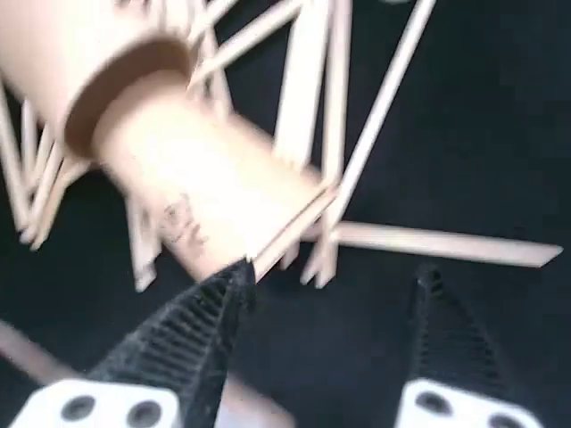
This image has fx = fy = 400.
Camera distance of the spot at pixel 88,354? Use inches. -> 9.0 inches
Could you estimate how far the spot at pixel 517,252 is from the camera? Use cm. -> 22.3 centimetres
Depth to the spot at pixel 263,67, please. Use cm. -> 20.9 centimetres
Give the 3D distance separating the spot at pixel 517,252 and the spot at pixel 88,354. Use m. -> 0.244 metres
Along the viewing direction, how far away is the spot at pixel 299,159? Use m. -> 0.214 metres
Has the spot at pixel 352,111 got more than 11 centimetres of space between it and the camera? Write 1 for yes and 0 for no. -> 1
